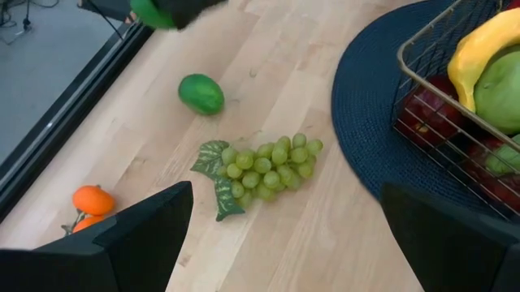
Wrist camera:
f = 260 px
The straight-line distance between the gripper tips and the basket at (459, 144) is 10 in.
